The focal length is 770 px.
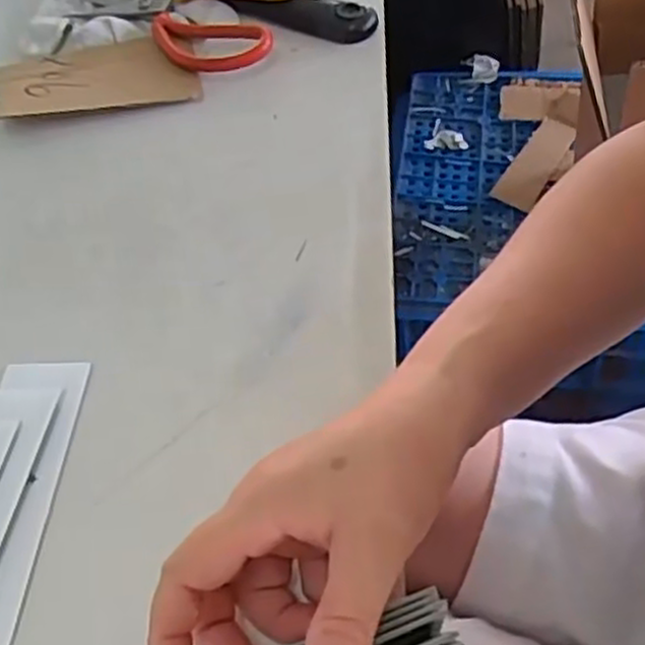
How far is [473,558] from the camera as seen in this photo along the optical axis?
0.386 metres

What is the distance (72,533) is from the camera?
350 millimetres

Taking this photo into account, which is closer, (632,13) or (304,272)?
(304,272)

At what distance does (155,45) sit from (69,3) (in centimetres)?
9.7

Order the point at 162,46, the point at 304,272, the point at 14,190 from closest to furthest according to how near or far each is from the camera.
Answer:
the point at 304,272, the point at 14,190, the point at 162,46

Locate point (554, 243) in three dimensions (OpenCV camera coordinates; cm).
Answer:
(10.7, -3.7, 34.8)

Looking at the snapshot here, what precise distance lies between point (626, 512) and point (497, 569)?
0.240 feet

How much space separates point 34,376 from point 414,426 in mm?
215

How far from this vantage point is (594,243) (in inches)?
13.77

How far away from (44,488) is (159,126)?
0.251m

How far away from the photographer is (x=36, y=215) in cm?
47.6

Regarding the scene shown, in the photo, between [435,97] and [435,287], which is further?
[435,97]

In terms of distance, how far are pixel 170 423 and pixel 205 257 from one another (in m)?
0.104

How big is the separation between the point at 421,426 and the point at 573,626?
182mm

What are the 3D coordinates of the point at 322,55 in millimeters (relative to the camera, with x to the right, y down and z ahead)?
(0, -193, 547)

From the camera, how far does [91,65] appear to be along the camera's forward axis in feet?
1.795

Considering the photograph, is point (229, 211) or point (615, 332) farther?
point (229, 211)

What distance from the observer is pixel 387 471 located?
0.908 ft

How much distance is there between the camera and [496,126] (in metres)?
1.043

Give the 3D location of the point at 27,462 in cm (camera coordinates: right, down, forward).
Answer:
(-13.4, 6.3, 37.2)

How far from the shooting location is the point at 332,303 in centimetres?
41.1

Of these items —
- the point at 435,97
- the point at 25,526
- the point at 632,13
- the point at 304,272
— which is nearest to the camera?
the point at 25,526

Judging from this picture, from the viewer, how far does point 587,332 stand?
0.351 metres
